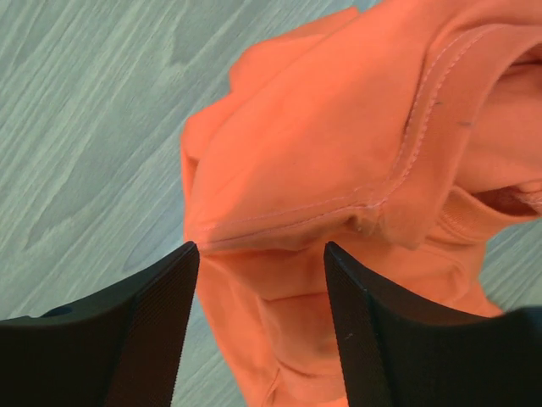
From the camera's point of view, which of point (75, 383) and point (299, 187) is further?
point (299, 187)

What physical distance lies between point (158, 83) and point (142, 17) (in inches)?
1.79

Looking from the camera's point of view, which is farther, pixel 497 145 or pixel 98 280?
pixel 98 280

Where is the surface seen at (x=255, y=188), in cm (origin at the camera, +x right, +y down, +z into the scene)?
(-0.9, -0.9, 15.7)

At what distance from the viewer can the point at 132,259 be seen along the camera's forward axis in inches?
9.85

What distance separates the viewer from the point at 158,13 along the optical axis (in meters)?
0.223

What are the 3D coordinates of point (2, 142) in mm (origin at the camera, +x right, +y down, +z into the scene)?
(-212, -52, 256)

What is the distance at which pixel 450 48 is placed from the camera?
141mm

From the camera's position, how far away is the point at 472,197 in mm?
147

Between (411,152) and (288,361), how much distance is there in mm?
120

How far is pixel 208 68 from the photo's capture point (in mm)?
222

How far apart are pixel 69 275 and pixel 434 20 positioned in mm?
295

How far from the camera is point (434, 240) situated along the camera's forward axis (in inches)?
6.36

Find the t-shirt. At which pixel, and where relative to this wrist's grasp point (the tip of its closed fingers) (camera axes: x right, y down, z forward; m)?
[339,153], offset (0.035, -0.040, -0.004)

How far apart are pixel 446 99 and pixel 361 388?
0.113 metres

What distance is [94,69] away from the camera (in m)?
0.236

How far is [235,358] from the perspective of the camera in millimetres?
216

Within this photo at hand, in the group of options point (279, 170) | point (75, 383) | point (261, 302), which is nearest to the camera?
point (75, 383)
